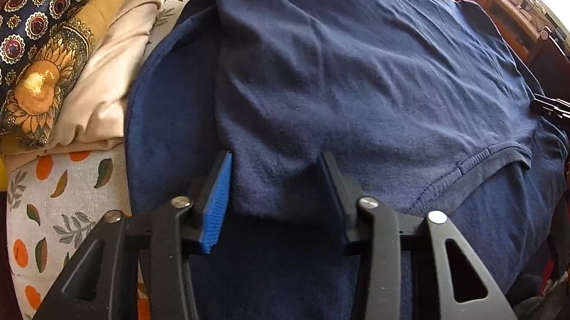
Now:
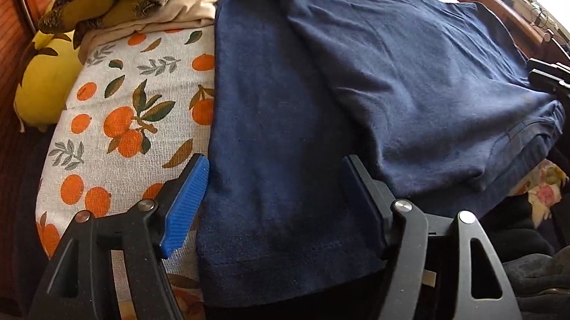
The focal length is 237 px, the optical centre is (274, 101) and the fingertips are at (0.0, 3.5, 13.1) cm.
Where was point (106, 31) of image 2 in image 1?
[12, 155]
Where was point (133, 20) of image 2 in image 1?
[28, 150]
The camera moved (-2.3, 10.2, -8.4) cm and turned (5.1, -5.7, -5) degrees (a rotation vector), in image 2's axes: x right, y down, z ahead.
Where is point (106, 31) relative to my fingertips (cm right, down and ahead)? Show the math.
In image 1: (12, 155)
Lens distortion: too large to triangulate
Depth ≈ 18.6 cm
Right of the camera ≈ -16.8 cm
Down from the camera ≈ -7.0 cm
From the fingertips = (right, down, depth) - fingertips = (-16.8, -7.0, 18.6) - (0.0, 3.5, 13.1) = (-16.8, -10.5, 5.5) cm
If I closed now, would that point be between the fingertips? no
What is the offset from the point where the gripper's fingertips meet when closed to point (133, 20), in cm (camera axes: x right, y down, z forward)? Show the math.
In image 1: (28, 150)
Lens distortion: too large to triangulate
Depth ≈ 18.6 cm
Right of the camera ≈ -13.3 cm
Down from the camera ≈ -7.7 cm
From the fingertips = (right, down, depth) - fingertips = (-13.3, -7.7, 18.6) - (0.0, 3.5, 13.1) = (-13.3, -11.2, 5.5) cm
If I closed now, would that point be between the fingertips? no
